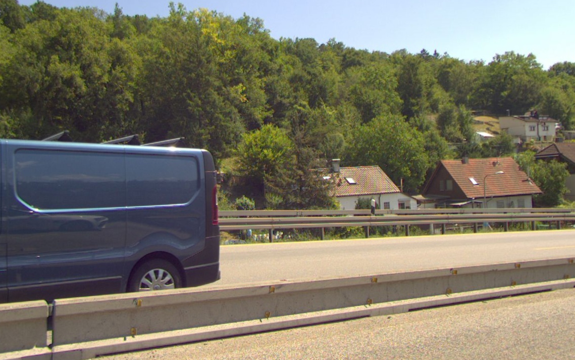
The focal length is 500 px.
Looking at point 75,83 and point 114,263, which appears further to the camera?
point 75,83

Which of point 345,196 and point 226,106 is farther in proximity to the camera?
point 226,106

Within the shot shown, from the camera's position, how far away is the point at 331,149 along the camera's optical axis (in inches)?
2746

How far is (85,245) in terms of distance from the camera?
510 cm

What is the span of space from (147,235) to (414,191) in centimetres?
6505

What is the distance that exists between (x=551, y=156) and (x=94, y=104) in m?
60.6

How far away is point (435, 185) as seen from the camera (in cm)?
6700

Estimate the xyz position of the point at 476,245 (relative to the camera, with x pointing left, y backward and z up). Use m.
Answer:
(-5.06, -14.27, -1.72)

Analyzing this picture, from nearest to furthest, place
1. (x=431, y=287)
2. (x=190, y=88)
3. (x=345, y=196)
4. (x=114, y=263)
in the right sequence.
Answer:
1. (x=114, y=263)
2. (x=431, y=287)
3. (x=345, y=196)
4. (x=190, y=88)

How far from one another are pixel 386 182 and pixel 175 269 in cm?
5462

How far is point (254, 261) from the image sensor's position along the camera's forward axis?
6509mm

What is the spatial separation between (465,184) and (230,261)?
60326 mm

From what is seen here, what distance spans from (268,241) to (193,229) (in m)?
1.06

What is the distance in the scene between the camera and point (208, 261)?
602 cm

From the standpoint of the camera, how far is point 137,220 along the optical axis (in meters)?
5.41

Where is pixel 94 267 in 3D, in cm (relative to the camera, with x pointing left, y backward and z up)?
(207, -510, -91)

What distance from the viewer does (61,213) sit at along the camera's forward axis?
194 inches

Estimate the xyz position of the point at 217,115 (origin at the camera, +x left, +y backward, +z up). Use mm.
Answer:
(9118, -63540, 8063)

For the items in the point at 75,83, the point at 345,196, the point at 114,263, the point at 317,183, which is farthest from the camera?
the point at 75,83

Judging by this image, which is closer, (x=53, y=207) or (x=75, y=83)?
(x=53, y=207)

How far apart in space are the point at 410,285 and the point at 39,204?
15.3 feet

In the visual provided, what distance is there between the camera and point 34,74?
208 ft

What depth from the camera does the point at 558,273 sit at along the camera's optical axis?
8.91 m
